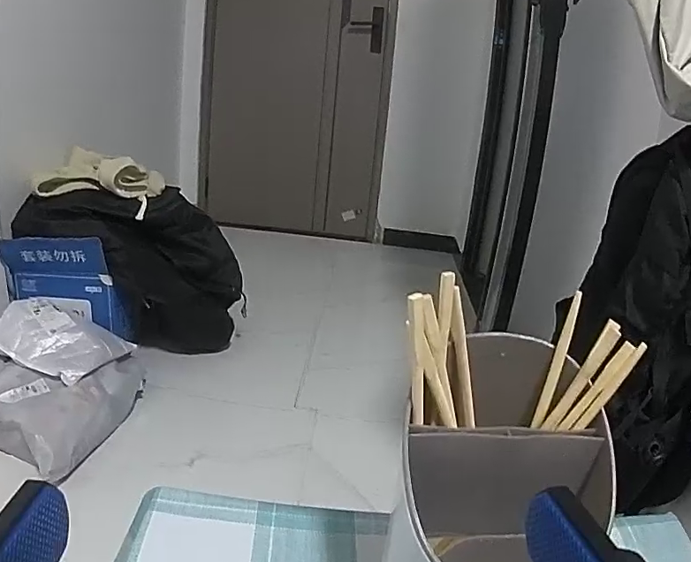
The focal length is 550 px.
<question>Distance, the point at <627, 364> to the point at <209, 20> in centimetres? Round it.</question>
<answer>roughly 249 cm</answer>
<question>Let me know the depth of the point at <209, 20>. I need it in centimetres. Round it.</question>
<answer>roughly 227 cm</answer>
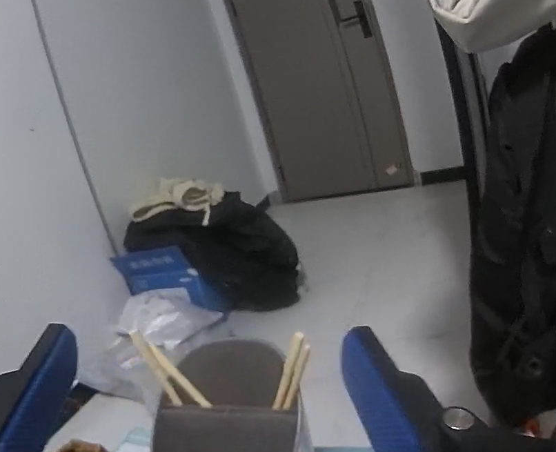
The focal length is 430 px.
<question>Distance, the point at <150, 41> to the point at <463, 179> in centimetres? Round it.</question>
<answer>roughly 185 cm</answer>
<question>Let me know the depth of the point at <463, 179>. I need it in centimetres. Round it.</question>
<answer>roughly 231 cm</answer>
